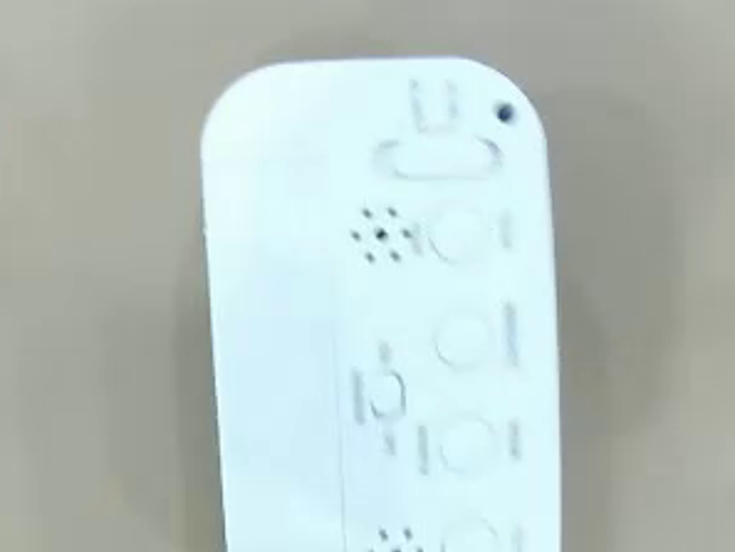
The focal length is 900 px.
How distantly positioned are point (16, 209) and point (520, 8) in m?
0.141

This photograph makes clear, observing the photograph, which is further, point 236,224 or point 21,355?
point 21,355

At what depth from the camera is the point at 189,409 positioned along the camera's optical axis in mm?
219

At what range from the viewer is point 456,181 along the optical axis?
18.0 centimetres

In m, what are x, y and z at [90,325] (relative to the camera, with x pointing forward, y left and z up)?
(0.218, 0.069, -0.011)

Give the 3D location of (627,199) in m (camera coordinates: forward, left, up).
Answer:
(0.232, -0.069, 0.021)

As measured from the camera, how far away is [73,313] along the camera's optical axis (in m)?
0.217

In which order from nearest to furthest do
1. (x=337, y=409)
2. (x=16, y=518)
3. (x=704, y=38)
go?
(x=337, y=409) < (x=16, y=518) < (x=704, y=38)

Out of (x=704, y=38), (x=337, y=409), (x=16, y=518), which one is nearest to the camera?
(x=337, y=409)

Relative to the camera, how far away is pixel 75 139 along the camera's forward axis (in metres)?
0.220

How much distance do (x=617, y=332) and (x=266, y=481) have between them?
0.347 feet

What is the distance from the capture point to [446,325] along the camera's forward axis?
0.583ft

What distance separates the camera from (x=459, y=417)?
0.177 m

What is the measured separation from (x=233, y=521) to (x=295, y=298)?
4.6 cm

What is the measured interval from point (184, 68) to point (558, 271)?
10.8cm

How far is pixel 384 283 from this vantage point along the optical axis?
177mm

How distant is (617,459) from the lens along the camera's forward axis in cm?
22.8

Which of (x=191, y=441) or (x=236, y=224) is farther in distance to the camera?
(x=191, y=441)

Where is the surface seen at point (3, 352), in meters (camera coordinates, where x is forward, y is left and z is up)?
(0.215, 0.092, -0.018)

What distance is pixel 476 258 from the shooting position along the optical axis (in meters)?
0.179

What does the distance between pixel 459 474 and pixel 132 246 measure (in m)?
0.100

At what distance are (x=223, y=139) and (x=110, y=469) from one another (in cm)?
9.3
